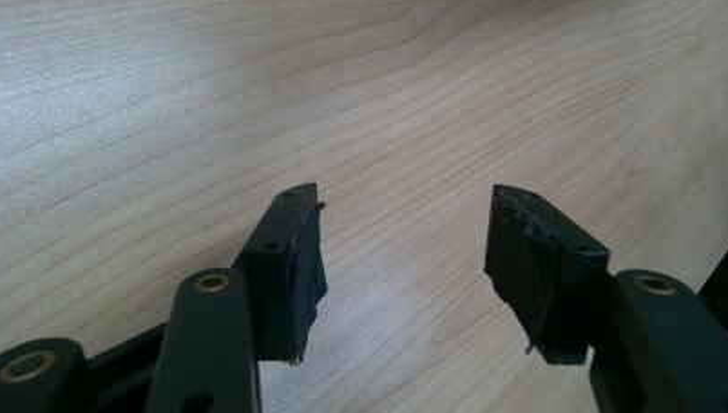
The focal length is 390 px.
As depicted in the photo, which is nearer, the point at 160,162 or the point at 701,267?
the point at 160,162

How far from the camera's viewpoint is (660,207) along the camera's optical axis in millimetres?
275

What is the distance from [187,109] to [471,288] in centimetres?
13.5

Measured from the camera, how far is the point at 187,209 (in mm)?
117

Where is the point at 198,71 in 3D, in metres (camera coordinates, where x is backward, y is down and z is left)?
(-0.119, -0.041, 0.050)

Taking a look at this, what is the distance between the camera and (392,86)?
15.6 cm

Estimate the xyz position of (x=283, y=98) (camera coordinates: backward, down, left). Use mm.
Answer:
(-133, -36, 27)

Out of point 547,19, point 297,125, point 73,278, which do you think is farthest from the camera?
point 547,19

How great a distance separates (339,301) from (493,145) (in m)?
0.104

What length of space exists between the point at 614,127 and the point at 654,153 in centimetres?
5.5

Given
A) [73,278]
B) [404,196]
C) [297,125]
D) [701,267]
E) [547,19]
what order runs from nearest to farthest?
[73,278] < [297,125] < [404,196] < [547,19] < [701,267]

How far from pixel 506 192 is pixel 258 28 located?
9.4 centimetres

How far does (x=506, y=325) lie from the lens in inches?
7.41

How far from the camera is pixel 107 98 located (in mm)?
107

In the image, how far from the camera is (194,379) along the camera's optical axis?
0.052 metres

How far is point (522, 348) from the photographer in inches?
7.66

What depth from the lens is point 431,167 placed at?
0.544 ft

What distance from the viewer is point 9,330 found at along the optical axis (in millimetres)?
96

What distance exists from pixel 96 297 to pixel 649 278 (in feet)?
0.422

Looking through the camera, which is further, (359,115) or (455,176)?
(455,176)

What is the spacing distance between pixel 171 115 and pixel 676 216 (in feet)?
1.109

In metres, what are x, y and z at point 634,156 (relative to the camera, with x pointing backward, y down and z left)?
(-0.256, -0.033, -0.178)
